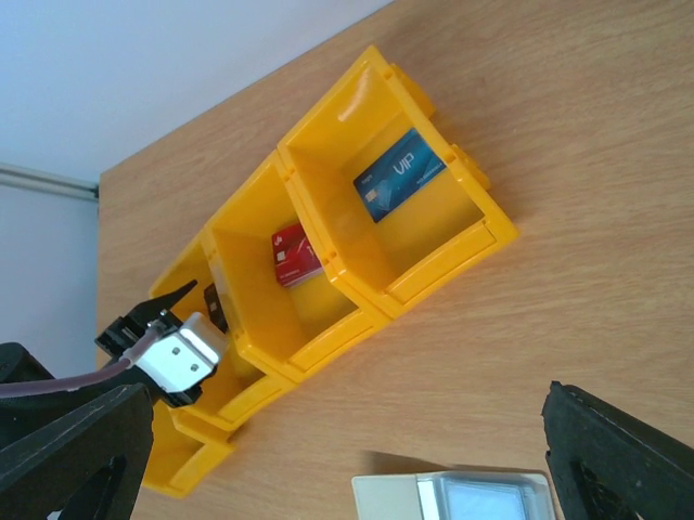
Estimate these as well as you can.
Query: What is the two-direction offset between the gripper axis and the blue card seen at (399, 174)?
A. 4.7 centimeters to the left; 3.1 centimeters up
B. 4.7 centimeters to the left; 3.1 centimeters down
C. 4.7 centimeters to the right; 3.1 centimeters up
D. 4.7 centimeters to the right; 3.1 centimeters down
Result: D.
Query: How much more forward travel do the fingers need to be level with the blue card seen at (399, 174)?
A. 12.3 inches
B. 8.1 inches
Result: A.
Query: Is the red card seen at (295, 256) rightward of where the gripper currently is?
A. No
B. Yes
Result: A.
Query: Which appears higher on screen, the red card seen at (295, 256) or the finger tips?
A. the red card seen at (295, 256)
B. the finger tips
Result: A.
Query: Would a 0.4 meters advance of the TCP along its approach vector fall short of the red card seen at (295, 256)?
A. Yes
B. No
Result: B.
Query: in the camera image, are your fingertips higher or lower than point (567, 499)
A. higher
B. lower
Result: A.
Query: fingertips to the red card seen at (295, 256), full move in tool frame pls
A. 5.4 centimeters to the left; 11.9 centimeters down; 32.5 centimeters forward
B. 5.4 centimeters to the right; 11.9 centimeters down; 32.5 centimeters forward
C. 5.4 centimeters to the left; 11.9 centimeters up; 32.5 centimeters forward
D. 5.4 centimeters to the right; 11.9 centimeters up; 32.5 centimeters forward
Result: A.
